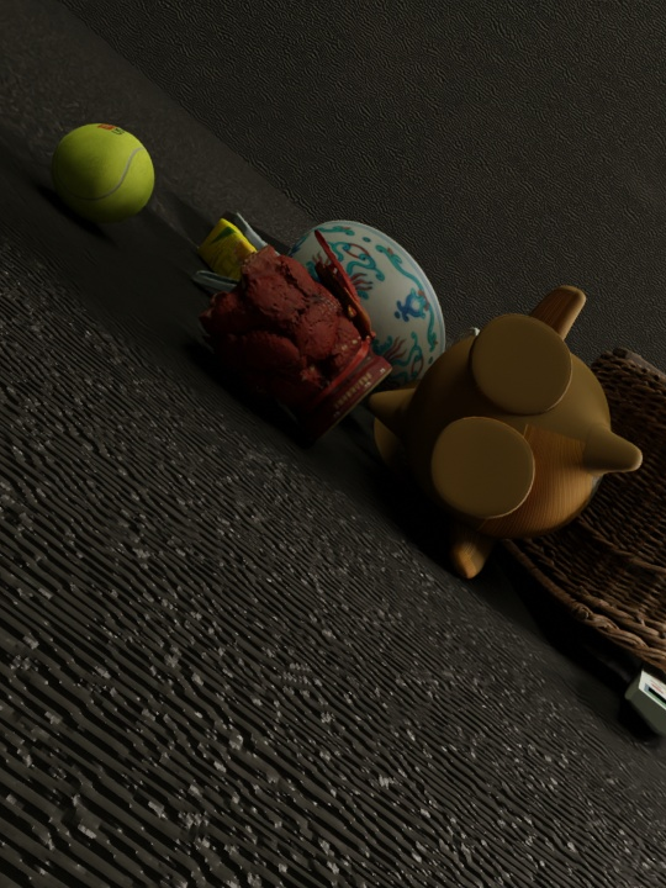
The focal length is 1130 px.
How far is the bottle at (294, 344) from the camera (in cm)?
69.5
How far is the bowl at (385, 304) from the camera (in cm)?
82.8
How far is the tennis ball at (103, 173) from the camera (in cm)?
76.0
